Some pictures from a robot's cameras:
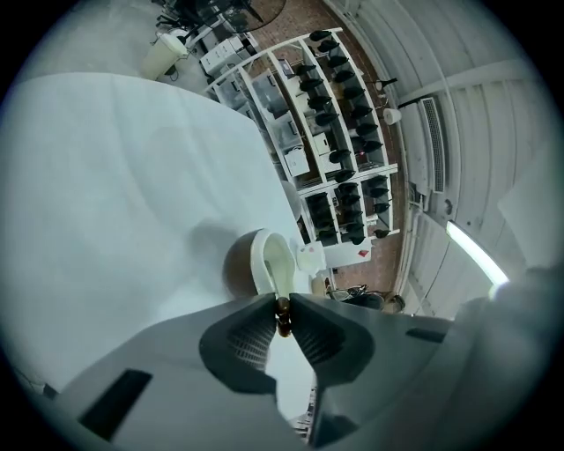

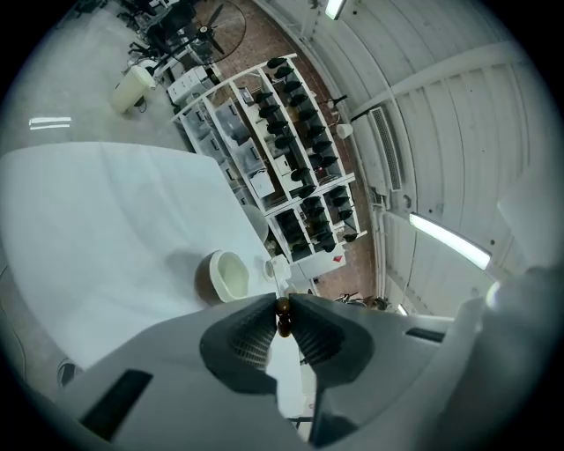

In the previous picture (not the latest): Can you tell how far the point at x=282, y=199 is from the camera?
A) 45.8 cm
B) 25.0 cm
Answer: A) 45.8 cm
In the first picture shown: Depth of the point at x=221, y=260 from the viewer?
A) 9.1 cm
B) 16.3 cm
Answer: B) 16.3 cm
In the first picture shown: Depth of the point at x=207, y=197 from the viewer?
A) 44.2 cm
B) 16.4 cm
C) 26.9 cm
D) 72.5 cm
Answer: B) 16.4 cm
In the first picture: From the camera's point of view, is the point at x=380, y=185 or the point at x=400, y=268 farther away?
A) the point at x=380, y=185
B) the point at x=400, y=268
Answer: B) the point at x=400, y=268
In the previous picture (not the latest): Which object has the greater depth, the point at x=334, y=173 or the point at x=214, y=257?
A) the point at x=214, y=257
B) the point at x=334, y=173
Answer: B) the point at x=334, y=173
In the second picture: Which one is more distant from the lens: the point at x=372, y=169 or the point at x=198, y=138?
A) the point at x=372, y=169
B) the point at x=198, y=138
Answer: A) the point at x=372, y=169
